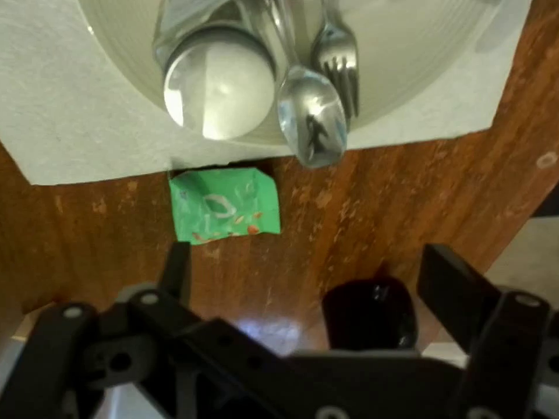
the green packet aperture needed:
0.082 m
depth of the fork:
0.235 m
depth to the green packet:
0.326 m
